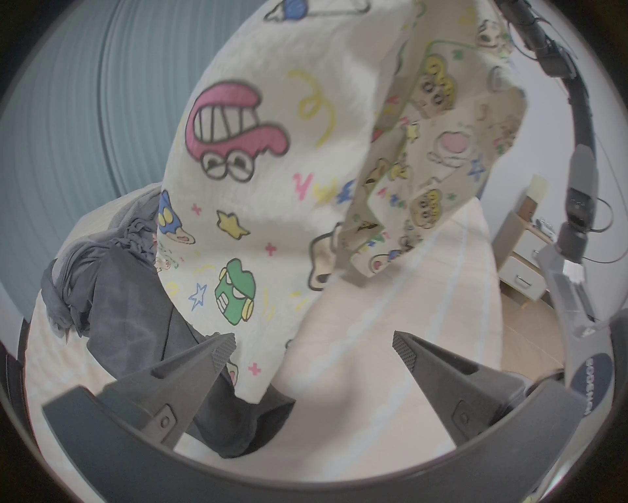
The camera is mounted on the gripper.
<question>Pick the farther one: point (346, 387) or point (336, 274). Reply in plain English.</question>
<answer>Farther: point (336, 274)</answer>
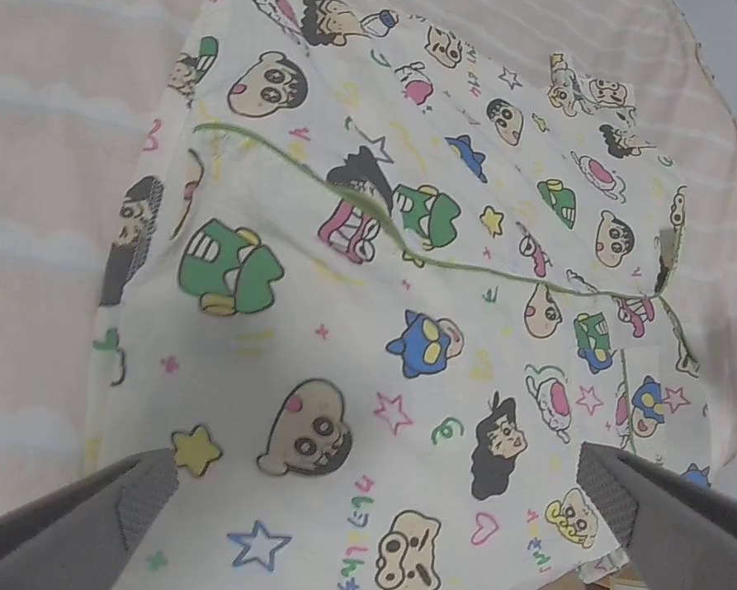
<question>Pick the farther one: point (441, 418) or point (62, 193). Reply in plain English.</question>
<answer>Farther: point (441, 418)</answer>
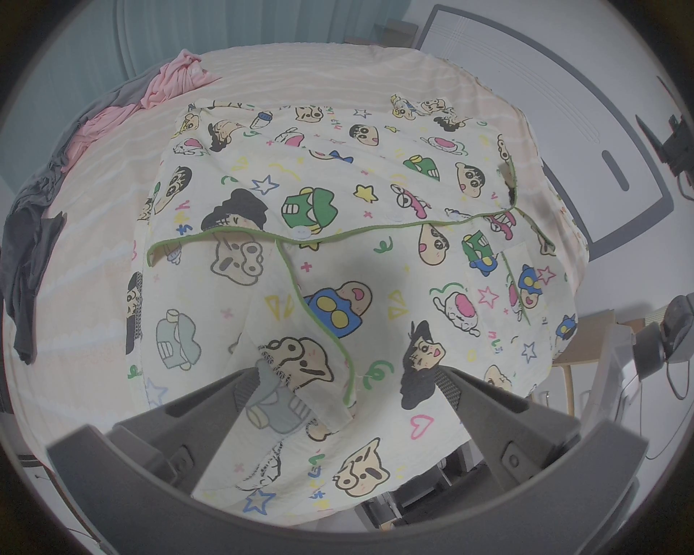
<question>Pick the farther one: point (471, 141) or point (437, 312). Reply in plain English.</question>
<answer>Farther: point (471, 141)</answer>
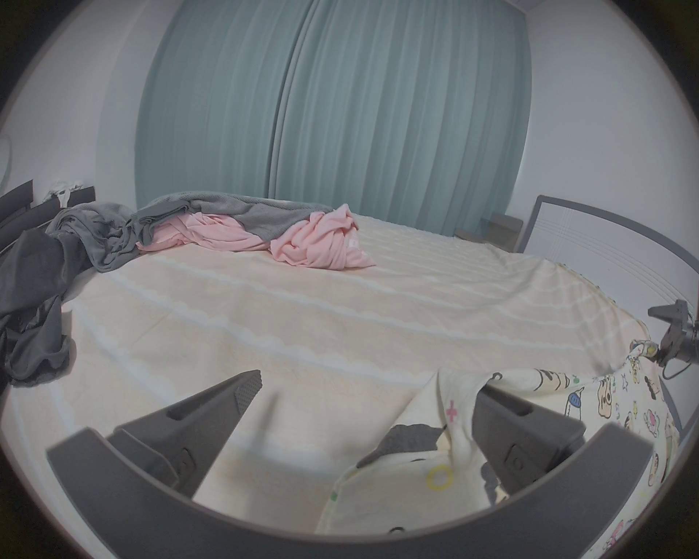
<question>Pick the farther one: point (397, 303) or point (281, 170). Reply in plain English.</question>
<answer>Farther: point (281, 170)</answer>
